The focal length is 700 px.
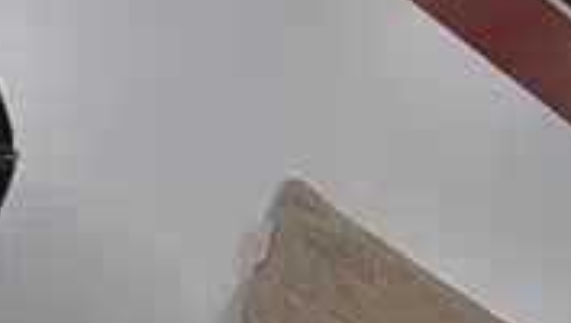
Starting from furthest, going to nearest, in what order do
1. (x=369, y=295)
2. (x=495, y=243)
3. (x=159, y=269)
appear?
(x=495, y=243) > (x=369, y=295) > (x=159, y=269)

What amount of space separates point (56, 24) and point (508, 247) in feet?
1.048

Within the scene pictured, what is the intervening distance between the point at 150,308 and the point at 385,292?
13.6 centimetres

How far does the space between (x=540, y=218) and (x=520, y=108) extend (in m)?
0.109

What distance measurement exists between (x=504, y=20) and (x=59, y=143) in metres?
2.631

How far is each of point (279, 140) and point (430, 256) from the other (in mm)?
117

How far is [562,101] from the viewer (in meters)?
2.618

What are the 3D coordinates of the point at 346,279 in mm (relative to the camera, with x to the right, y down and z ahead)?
(31, 62, 370)

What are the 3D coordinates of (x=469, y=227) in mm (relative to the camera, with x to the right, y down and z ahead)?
(119, 43, 465)

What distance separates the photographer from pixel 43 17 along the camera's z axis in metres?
0.355

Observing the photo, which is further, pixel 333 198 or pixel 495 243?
pixel 495 243

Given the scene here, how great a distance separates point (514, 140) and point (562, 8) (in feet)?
9.366

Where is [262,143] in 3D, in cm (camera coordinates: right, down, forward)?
(-1.4, -1.0, 39.8)

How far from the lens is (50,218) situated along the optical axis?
300 mm

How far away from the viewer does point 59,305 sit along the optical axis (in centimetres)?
28.2

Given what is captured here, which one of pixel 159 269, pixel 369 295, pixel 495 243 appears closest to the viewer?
pixel 159 269

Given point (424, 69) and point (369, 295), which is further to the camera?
point (424, 69)

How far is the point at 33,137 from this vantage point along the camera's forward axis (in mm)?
316

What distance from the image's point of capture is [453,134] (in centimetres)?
51.1

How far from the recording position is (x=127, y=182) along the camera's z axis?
13.08 inches

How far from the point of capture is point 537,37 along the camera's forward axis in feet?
9.180

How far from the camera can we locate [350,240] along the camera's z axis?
15.26 inches
